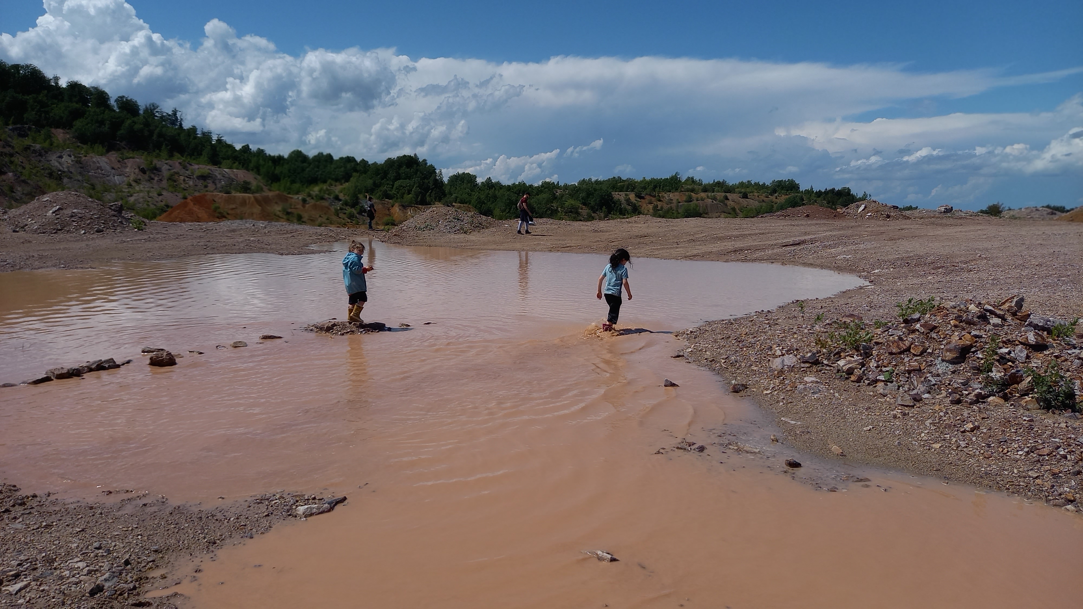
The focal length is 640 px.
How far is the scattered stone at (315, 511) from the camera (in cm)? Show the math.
Opposite edges: (295, 513), (330, 506)
True size: about 24.7 cm
Size in pixels = sqrt((330 - 295)^2 + (513 - 506)^2) = 36 px
Depth = focal length * true size / size in pixels = 640 * 24.7 / 36 = 439.1 cm
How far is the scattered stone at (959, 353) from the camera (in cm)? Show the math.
Opposite edges: (941, 351), (970, 351)
True size: about 29.6 cm
Size in pixels = 970 - 941 = 29 px
Depth = focal length * true size / size in pixels = 640 * 29.6 / 29 = 653.2 cm
